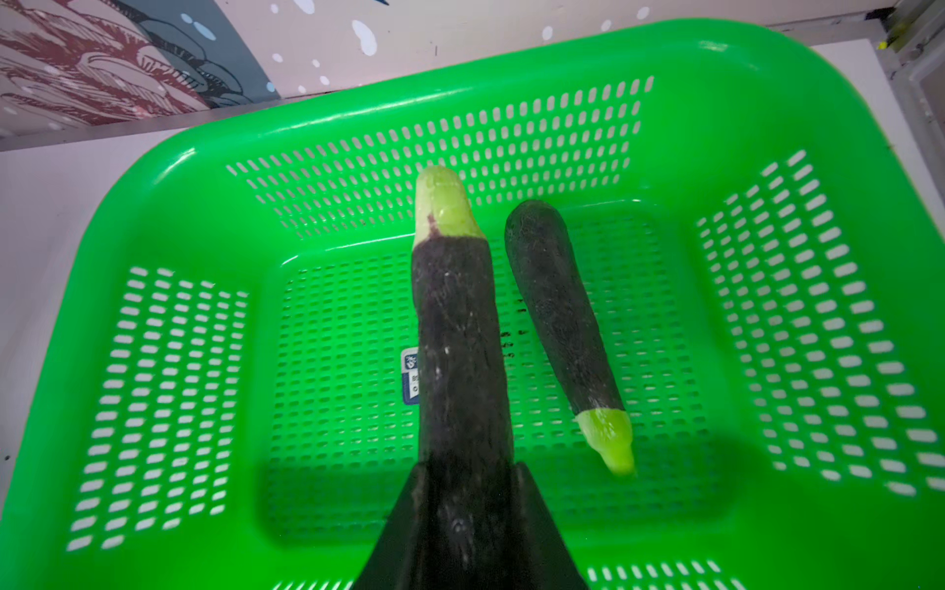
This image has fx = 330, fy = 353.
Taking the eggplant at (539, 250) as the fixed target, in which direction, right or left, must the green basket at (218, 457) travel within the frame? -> Right.
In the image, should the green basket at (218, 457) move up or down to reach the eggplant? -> Up.
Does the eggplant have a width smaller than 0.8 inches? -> Nope.
